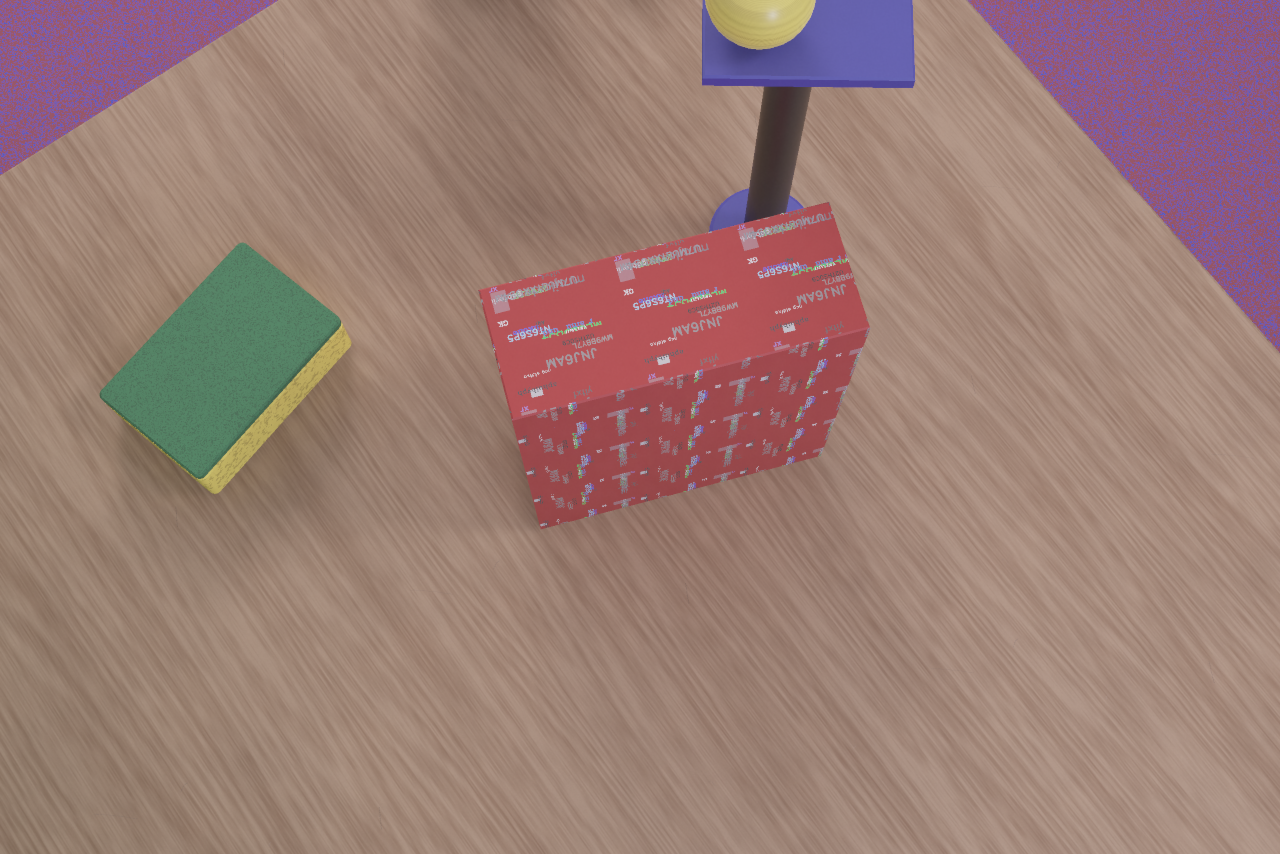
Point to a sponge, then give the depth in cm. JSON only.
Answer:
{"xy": [227, 367], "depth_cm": 88.0}

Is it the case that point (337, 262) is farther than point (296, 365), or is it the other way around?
point (337, 262)

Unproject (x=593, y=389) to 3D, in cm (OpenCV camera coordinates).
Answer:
(-1.9, -1.6, 70.0)

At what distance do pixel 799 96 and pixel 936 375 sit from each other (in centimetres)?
22.2

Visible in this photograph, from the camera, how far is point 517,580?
888 mm

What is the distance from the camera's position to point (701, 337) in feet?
2.318

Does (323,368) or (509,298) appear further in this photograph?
(323,368)

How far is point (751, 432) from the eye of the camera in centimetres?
82.0

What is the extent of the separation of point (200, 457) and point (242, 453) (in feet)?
0.096

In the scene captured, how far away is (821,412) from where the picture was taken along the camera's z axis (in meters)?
0.819

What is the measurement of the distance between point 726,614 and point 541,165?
27.4 cm

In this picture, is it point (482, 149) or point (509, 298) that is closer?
point (509, 298)

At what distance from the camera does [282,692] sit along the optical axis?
0.872 m

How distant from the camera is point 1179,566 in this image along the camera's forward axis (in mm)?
890

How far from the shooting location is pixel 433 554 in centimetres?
89.2

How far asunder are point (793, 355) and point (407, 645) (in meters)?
0.286

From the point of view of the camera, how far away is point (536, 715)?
0.869 meters

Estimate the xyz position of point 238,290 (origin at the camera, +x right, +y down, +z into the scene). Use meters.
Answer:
(-0.212, -0.072, 0.892)
